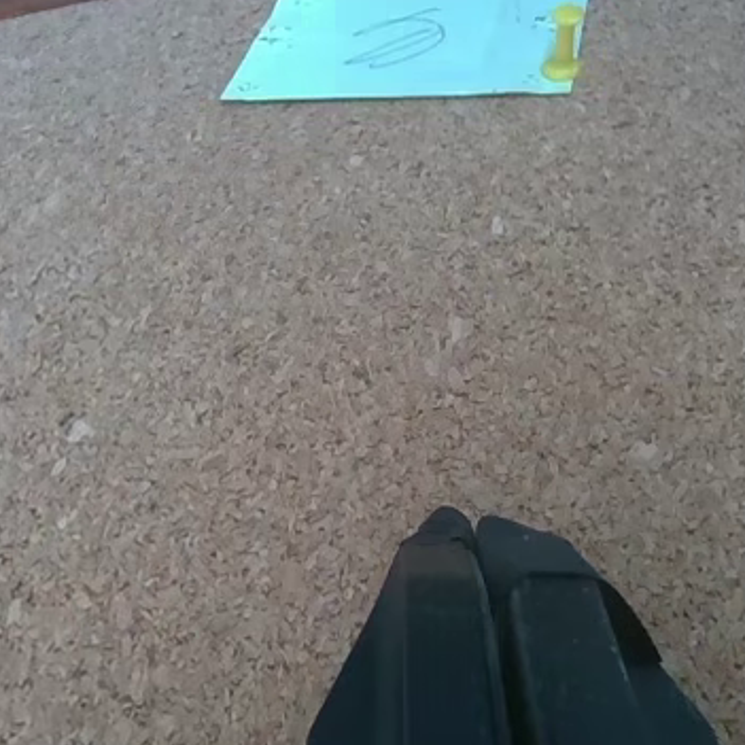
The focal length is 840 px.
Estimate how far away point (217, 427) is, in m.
0.126
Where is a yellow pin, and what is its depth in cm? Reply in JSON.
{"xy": [563, 52], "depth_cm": 17.1}
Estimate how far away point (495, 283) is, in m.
0.134
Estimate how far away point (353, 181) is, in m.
0.156
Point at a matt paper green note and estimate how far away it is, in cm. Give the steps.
Location: (408, 39)
Opposite edges: (251, 44), (553, 34)
Span in pixels = √((553 - 251)² + (44 - 34)²) = 302 px
True span ≈ 7.0 cm
Depth = focal length × true span / span in pixels = 840 × 7.0 / 302 = 19.5 cm
